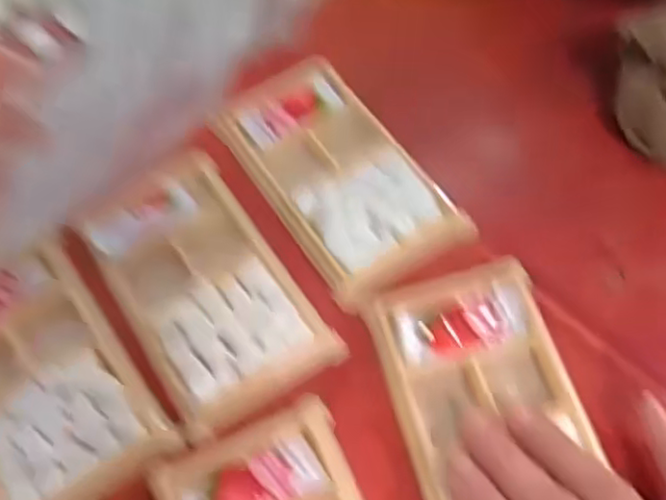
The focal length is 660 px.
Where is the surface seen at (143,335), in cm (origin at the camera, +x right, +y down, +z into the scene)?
(-8.8, 4.0, 31.0)

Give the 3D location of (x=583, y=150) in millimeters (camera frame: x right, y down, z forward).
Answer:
(139, -55, 369)

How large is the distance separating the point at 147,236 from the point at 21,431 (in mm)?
107

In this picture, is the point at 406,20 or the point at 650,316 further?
the point at 406,20

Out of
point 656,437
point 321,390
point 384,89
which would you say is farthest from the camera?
point 384,89

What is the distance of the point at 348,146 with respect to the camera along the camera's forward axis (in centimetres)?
35.7

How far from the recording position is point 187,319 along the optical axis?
1.025 feet

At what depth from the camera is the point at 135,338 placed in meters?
0.309

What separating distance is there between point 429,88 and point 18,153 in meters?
0.241

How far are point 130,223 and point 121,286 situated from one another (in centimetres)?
3.5

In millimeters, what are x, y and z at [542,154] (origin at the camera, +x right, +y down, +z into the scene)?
(119, -54, 377)

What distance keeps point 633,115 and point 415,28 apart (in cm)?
14.1

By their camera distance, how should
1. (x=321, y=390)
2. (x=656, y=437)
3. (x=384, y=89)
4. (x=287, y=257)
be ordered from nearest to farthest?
(x=656, y=437), (x=321, y=390), (x=287, y=257), (x=384, y=89)

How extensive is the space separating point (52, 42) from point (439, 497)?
0.347m

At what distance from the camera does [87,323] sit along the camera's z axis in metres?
0.314

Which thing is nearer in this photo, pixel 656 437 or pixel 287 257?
pixel 656 437

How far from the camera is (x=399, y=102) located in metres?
0.406

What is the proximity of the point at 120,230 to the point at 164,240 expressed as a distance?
0.022 meters

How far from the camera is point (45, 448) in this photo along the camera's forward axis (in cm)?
28.5

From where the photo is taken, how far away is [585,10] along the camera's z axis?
382 mm

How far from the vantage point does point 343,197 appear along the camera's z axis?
33.8 cm

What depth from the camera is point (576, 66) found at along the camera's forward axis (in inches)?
15.06

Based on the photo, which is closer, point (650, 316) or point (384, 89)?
point (650, 316)
